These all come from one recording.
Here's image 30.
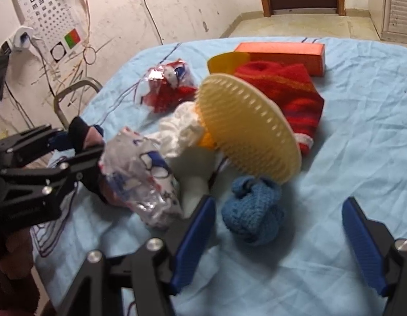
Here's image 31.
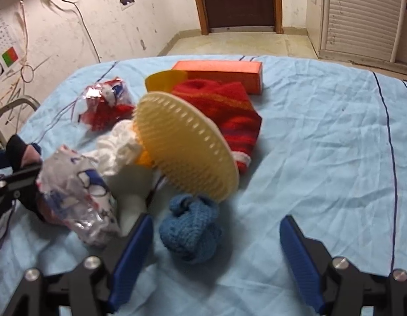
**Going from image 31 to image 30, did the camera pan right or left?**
Left

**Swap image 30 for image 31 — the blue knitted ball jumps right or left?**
Left

